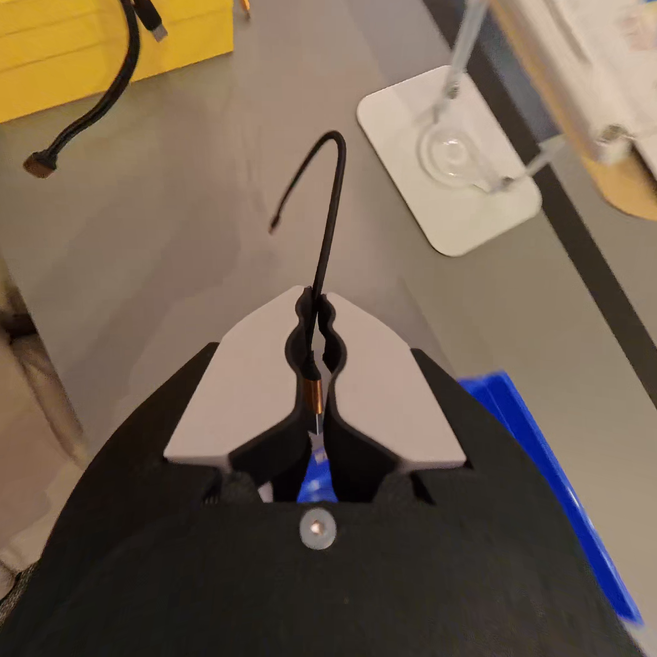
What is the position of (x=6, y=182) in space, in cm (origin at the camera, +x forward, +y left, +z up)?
(29.1, 32.5, 14.8)

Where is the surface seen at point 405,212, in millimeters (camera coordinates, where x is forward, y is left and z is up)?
(366, -91, 140)

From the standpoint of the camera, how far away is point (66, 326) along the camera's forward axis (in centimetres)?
28.8

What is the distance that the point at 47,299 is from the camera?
28.8 centimetres

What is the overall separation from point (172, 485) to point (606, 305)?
1.683ft

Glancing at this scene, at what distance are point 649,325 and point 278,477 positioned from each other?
0.491m

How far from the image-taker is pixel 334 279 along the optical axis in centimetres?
34.2

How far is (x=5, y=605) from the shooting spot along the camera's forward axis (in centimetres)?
43.4

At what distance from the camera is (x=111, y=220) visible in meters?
0.306

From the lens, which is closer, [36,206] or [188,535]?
[188,535]

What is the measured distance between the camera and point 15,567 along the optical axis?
31.5 cm

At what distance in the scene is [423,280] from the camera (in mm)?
361

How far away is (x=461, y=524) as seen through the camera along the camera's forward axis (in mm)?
53

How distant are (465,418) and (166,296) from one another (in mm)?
312

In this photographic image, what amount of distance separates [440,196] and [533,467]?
0.372 metres

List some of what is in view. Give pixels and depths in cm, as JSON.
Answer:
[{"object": "grey bench", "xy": [172, 236], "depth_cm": 31.5}]

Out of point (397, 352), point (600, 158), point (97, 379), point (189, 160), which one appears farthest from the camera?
point (189, 160)

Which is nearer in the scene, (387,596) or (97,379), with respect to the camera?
(387,596)
